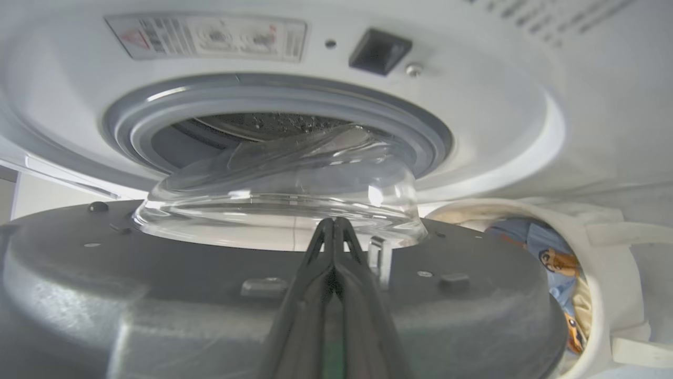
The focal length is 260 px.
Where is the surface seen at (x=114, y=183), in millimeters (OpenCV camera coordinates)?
(-294, -6, 338)

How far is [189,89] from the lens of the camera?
14.9cm

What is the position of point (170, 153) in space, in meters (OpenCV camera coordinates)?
(-0.197, -0.041, 0.307)

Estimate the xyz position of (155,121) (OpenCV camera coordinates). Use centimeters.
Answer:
(-13.1, -4.8, 18.6)

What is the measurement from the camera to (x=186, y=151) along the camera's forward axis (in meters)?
0.331

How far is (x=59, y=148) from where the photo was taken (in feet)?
0.817

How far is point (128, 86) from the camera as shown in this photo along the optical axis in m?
0.149

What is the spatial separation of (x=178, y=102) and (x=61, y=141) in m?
0.183

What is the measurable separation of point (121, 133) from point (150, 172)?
0.436ft

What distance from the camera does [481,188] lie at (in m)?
0.288

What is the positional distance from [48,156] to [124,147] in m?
0.084

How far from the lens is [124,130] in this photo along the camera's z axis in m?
0.209

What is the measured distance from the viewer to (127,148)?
0.252 m

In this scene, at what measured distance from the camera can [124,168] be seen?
0.325 m

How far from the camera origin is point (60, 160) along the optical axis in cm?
26.3
